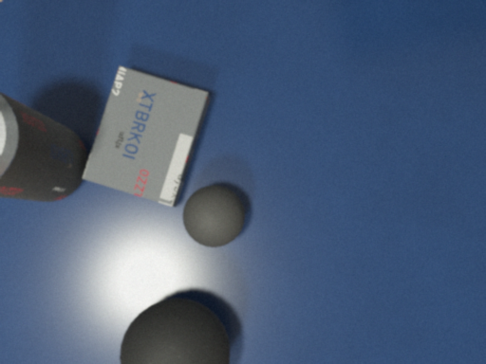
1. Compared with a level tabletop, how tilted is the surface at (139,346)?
roughly 38°
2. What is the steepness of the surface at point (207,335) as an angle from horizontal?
roughly 51°
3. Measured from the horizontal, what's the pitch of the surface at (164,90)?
roughly 0°
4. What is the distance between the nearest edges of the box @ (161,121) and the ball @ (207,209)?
roughly 0.7 cm
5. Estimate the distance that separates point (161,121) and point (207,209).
roughly 6.6 cm
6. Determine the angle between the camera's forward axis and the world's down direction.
roughly 4°
